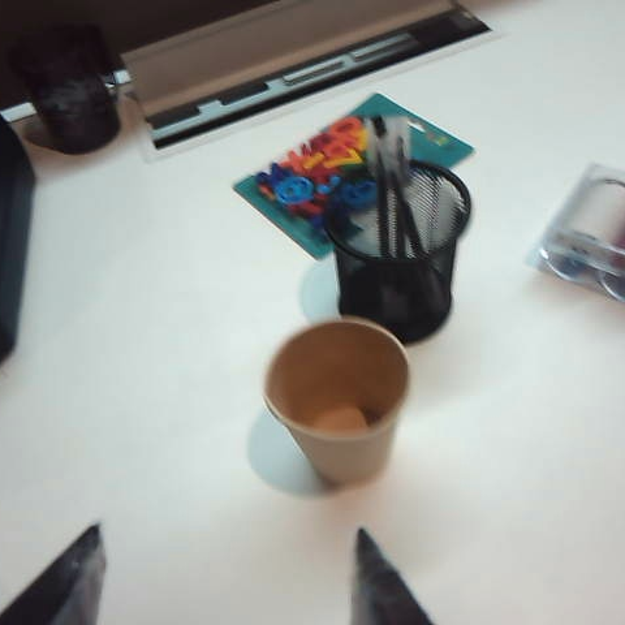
The beige paper cup located at [337, 397] — how far ahead of the fingertips along the approach axis? Answer: Approximately 23.9 centimeters.
how much to nudge the hand left or right for the beige paper cup located at [337, 397] Answer: Something like 4.2 centimeters to the right.
